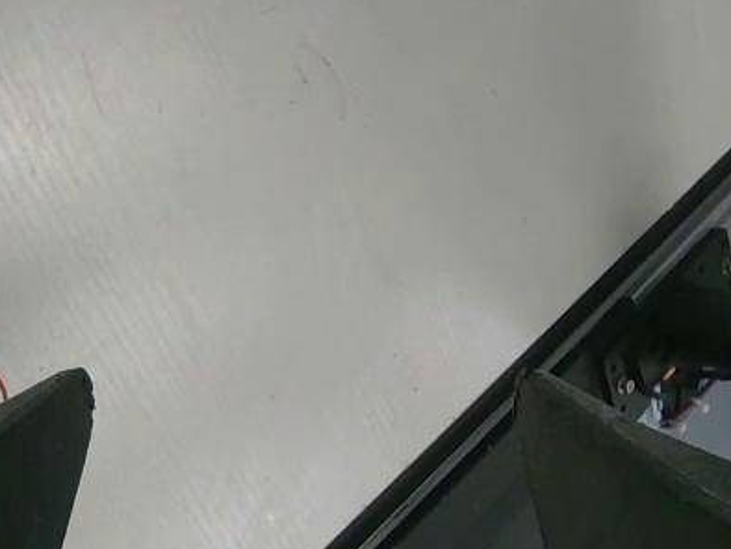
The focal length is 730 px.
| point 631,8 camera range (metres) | 0.53 |
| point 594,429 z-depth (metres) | 0.11 |
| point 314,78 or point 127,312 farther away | point 314,78 |
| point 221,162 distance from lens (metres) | 0.33 |
